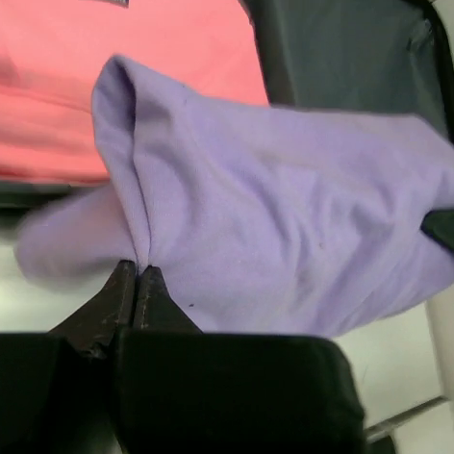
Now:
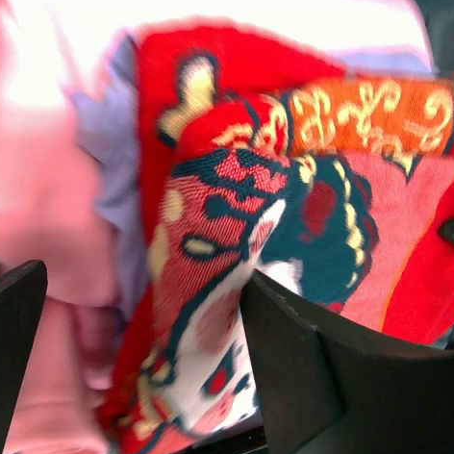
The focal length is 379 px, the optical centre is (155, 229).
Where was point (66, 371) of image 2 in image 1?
out of view
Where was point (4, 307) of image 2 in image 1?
on the gripper
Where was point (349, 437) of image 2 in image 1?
on the gripper
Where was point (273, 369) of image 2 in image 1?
on the gripper
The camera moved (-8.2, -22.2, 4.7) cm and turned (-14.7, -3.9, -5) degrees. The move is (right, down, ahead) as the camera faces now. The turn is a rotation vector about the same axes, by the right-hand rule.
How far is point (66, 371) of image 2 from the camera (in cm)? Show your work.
In image 1: out of view, so can't triangulate
Estimated depth ≈ 16.4 cm
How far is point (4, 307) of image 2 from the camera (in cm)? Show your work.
In image 1: it moves with the camera, so can't triangulate
Estimated depth ≈ 11.1 cm
